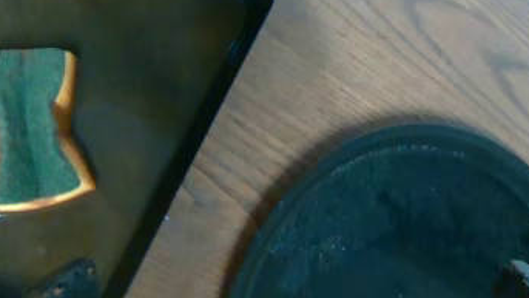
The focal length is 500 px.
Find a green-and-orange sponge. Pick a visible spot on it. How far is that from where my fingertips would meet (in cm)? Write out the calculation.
Where the fingertips would meet: at (291, 286), depth ≈ 9.5 cm
Green-and-orange sponge: at (31, 128), depth ≈ 28.0 cm
Ahead = object depth - fingertip depth = 28.0 - 9.5 = 18.5 cm
Right of the fingertips ≈ -14.8 cm
Down from the fingertips ≈ -2.3 cm
Straight-line distance = √(ahead² + right² + down²) = √(18.5² + (-14.8)² + (-2.3)²) = 23.8 cm
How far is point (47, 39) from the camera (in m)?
0.32
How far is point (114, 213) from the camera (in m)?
0.32
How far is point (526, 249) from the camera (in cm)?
44.5
